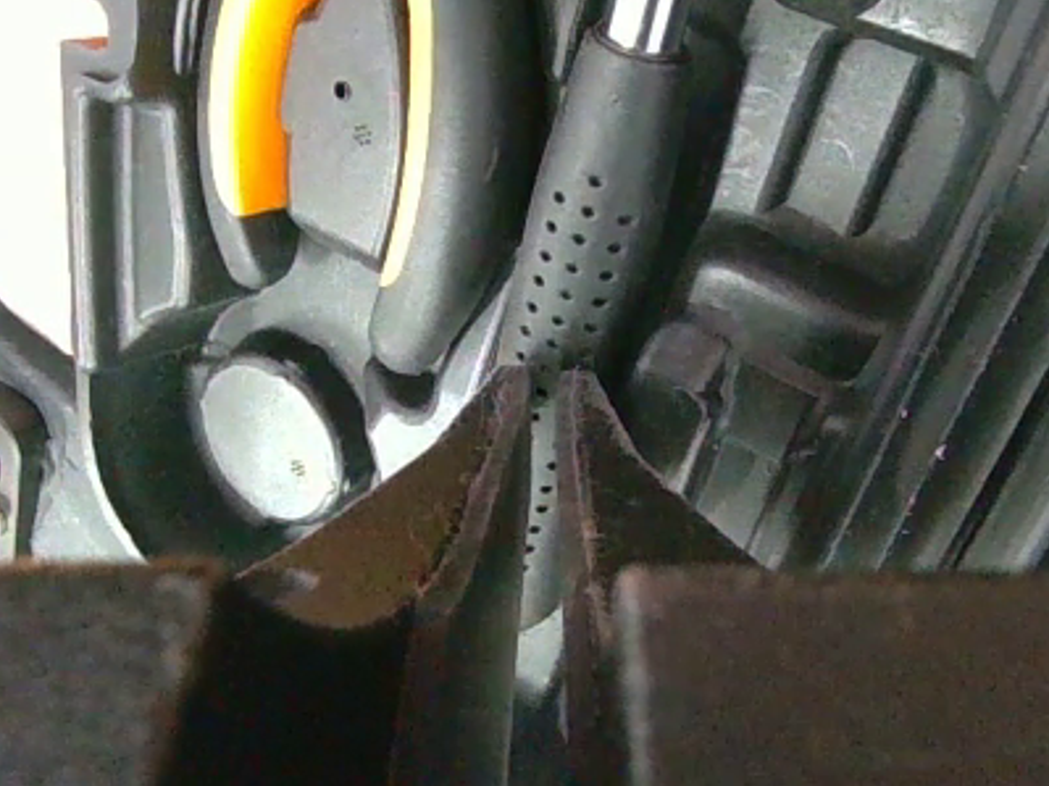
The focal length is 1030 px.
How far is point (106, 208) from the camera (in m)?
0.18
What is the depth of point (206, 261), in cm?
18.1
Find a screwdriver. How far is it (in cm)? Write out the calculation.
Position in the image: (611, 153)
Endpoints: (576, 54), (683, 80)
Size in pixels = √((683 - 576)² + (80 - 54)²) = 110 px
Physical size ≈ 1.4 cm
Depth = focal length · physical size / size in pixels = 1030 · 1.4 / 110 = 13.1 cm
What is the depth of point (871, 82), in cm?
13.3
